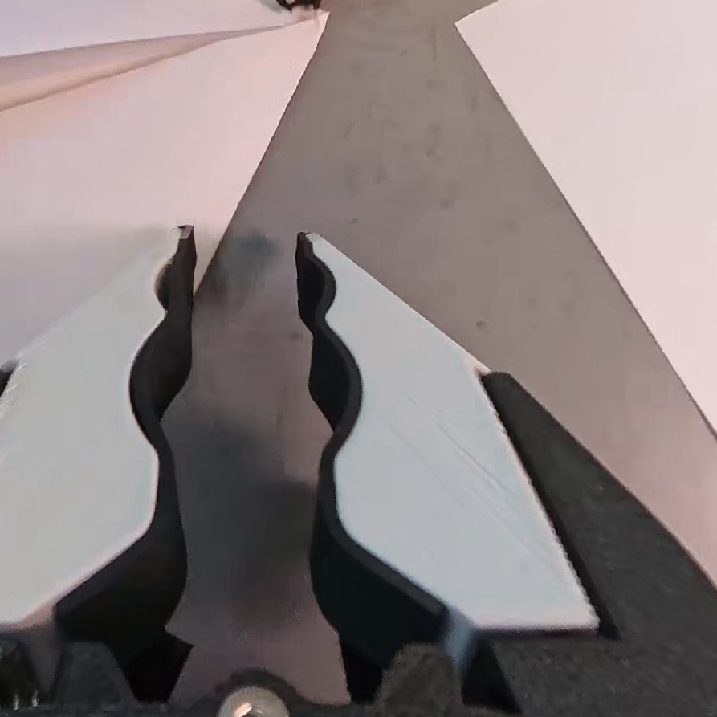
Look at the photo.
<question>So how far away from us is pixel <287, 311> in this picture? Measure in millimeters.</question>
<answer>158</answer>
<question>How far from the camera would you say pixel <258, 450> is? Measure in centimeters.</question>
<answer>15.4</answer>
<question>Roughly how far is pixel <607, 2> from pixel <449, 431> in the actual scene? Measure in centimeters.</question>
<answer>14.5</answer>
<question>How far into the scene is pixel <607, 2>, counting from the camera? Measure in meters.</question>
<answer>0.177</answer>
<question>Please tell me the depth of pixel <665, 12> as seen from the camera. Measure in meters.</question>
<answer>0.179</answer>
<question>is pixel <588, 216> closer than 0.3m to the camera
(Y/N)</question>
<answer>Y</answer>
